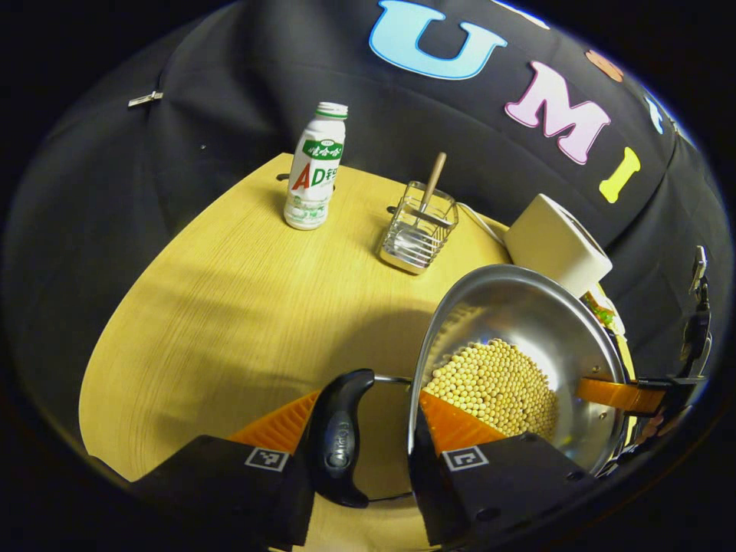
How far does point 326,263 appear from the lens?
29.8 cm

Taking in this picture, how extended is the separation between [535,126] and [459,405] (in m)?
0.756

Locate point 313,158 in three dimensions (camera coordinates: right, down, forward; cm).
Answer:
(-6.2, -15.3, 24.6)

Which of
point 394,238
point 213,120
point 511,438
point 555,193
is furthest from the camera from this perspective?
point 555,193

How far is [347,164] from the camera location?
58.3 centimetres

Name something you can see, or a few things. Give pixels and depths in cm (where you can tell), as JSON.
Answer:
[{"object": "steel pot", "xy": [527, 321], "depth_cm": 21.7}, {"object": "wire basket", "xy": [416, 229]}, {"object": "white toaster", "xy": [553, 241], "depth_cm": 35.5}, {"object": "milk bottle", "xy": [314, 169], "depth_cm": 25.7}]

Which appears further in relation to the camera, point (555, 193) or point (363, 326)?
point (555, 193)

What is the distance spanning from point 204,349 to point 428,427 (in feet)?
0.615

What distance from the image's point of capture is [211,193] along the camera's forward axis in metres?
0.591

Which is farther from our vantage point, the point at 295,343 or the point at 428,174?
the point at 428,174

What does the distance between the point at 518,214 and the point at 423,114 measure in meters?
0.460

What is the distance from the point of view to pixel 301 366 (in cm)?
19.5

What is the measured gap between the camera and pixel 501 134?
47.6cm

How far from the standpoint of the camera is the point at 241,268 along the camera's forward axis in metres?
0.247

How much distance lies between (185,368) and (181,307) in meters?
0.070

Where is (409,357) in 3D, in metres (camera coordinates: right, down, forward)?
(0.044, 0.096, 0.239)

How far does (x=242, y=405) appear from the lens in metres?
0.150

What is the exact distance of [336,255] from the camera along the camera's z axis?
31.4 cm
